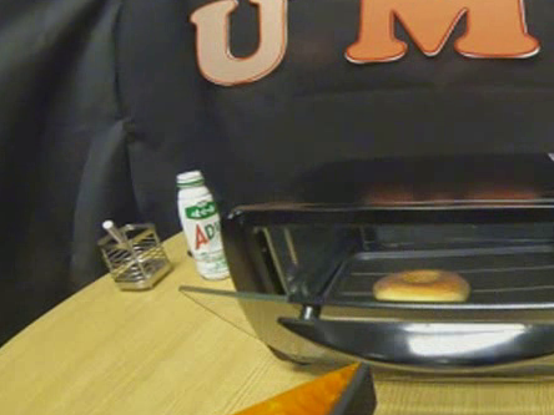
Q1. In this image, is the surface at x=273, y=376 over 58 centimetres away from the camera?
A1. nope

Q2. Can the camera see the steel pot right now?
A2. nope

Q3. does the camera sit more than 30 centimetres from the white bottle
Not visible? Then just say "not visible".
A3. yep

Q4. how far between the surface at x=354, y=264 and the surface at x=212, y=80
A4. ~69.5 centimetres

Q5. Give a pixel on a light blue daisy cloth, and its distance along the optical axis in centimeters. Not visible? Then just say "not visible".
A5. not visible

